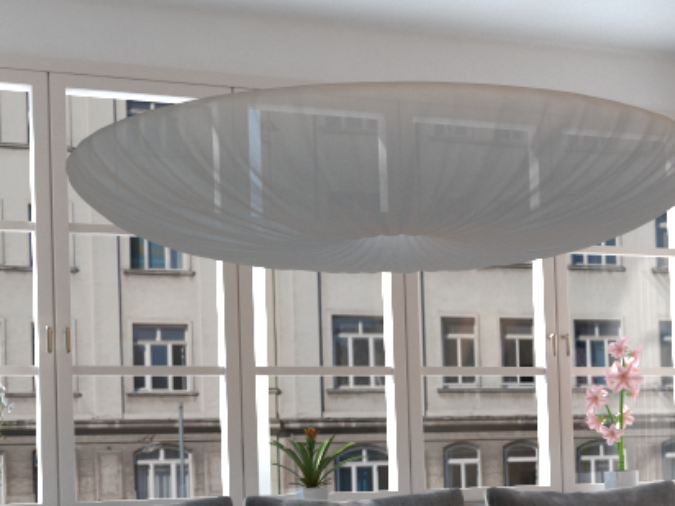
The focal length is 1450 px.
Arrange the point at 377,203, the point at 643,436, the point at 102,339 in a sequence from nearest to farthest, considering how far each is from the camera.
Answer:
1. the point at 377,203
2. the point at 643,436
3. the point at 102,339

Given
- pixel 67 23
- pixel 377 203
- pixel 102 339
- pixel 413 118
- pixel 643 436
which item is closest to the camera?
pixel 413 118

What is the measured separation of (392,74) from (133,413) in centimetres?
5421

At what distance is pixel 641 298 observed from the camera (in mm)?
54703

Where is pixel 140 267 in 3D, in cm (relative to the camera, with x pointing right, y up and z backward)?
(-788, -68, -6020)

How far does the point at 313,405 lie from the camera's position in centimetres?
5612

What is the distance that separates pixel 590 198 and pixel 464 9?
2975mm

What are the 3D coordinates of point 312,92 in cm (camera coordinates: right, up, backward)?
(-4, 29, -276)

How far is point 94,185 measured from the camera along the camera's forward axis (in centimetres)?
321

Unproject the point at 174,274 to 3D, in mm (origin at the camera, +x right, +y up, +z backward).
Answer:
(-6507, -932, -60016)

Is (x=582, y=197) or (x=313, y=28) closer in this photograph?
(x=582, y=197)

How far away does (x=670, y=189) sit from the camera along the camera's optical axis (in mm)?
3205

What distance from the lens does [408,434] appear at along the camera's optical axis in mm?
5861

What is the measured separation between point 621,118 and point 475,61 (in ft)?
11.1

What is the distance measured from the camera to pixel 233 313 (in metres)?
5.70

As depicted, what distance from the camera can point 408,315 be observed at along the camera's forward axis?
5.93m

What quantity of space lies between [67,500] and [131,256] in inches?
2180

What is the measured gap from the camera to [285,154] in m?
2.84

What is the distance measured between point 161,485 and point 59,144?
54083 millimetres

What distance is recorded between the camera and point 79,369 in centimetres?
550

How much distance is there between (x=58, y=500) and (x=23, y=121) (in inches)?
2263

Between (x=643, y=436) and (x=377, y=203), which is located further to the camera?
(x=643, y=436)

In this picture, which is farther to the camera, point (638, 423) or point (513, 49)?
point (638, 423)
